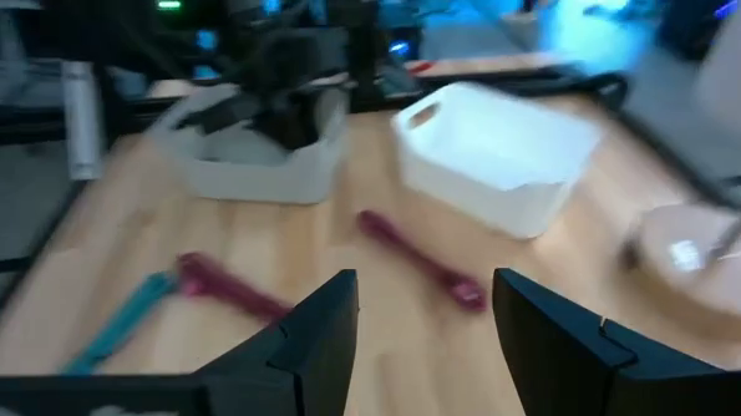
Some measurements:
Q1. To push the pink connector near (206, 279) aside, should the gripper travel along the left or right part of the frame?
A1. Left.

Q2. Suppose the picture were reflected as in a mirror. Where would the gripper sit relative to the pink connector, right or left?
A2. Left.

